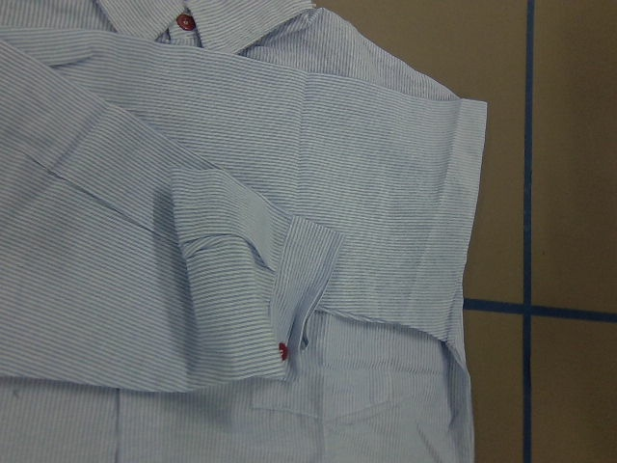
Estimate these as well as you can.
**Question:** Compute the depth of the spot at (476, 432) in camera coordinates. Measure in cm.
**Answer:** The depth at the spot at (476, 432) is 38.5 centimetres.

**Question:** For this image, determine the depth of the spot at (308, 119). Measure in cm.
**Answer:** The spot at (308, 119) sits 35.4 centimetres from the camera.

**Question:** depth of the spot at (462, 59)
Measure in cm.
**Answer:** The camera is separated from the spot at (462, 59) by 42.9 centimetres.

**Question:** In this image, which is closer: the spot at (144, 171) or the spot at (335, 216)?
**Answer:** For the spot at (144, 171) versus the spot at (335, 216), closer to the camera is the spot at (144, 171).

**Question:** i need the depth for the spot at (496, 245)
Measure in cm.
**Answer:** Relative to the camera, the spot at (496, 245) sits at a depth of 41.9 centimetres.

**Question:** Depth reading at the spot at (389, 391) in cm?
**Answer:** From the lens, the spot at (389, 391) is about 35.4 centimetres away.

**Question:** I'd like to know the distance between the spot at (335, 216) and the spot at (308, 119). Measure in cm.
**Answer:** The real-world distance between the spot at (335, 216) and the spot at (308, 119) is approximately 8.0 centimetres.

